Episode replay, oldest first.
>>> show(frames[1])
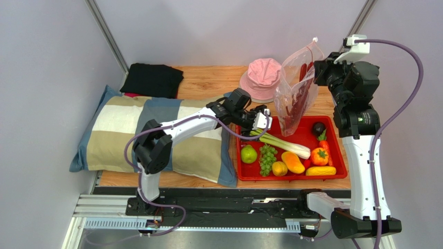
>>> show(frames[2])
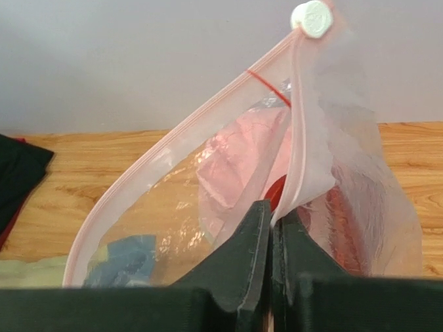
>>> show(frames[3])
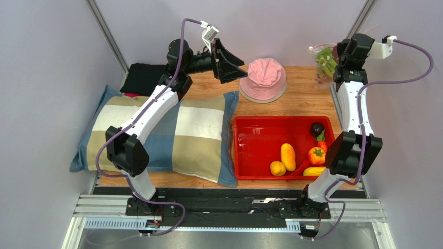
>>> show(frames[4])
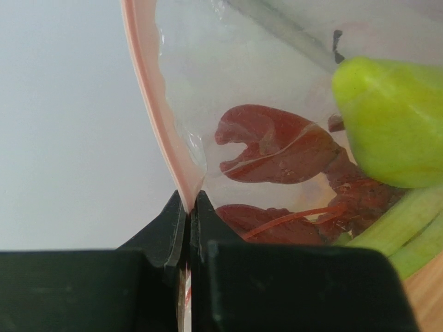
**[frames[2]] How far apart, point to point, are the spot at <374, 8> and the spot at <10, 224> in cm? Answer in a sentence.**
It comes to 67.8 centimetres.

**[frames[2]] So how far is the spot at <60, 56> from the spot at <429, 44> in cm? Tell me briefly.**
roughly 56.3 centimetres

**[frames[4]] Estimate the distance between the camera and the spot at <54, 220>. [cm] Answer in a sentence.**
I'd estimate 37.0 centimetres.

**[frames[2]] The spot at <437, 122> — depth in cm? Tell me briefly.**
About 67.2 centimetres from the camera.

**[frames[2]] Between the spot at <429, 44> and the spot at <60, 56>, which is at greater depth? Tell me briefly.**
The spot at <60, 56>.

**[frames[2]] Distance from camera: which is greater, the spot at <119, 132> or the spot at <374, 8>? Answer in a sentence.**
The spot at <119, 132> is farther.

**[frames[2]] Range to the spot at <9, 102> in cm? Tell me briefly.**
Around 82.7 centimetres.

